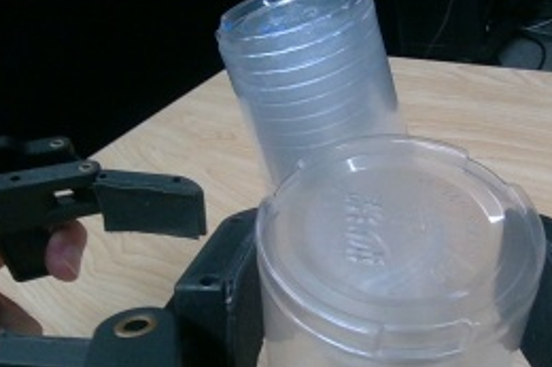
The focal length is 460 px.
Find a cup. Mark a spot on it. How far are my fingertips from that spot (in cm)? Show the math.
Where the fingertips would meet: pixel (377, 249), depth ≈ 11.2 cm
Cup: pixel (402, 238), depth ≈ 8.0 cm
Forward = object depth - fingertip depth = 8.0 - 11.2 = -3.2 cm
Right of the fingertips ≈ 0.2 cm
Down from the fingertips ≈ -0.4 cm
Straight-line distance = sqrt(forward^2 + right^2 + down^2) = sqrt((-3.2)^2 + 0.2^2 + (-0.4)^2) = 3.2 cm
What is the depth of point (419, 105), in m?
0.442
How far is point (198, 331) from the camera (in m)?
0.071
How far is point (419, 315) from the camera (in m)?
0.070
